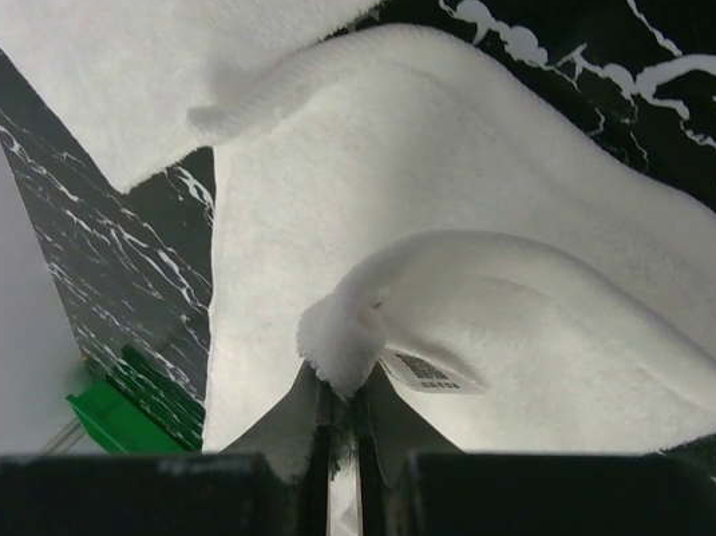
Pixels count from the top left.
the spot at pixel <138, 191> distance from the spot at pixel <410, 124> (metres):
0.224
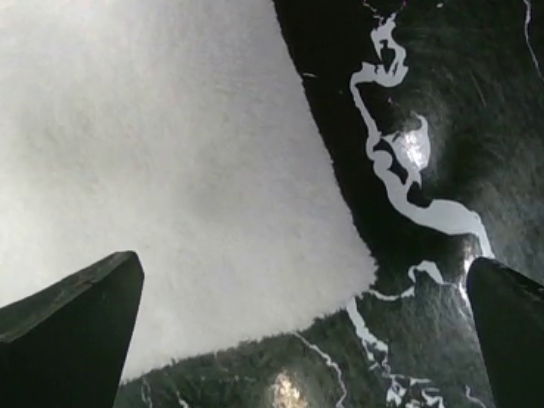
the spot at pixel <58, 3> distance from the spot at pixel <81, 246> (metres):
0.086
